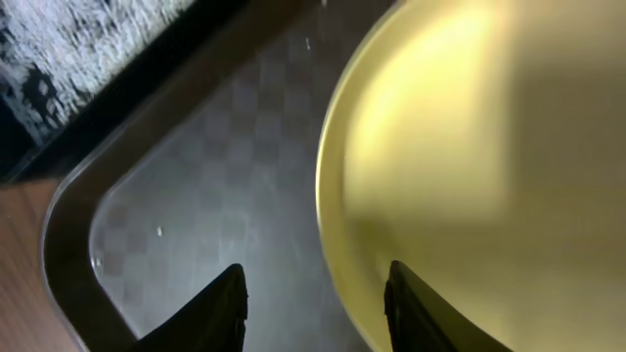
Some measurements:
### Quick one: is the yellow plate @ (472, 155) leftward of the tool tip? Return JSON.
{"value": false}

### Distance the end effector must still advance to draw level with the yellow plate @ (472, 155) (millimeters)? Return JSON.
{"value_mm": 53}

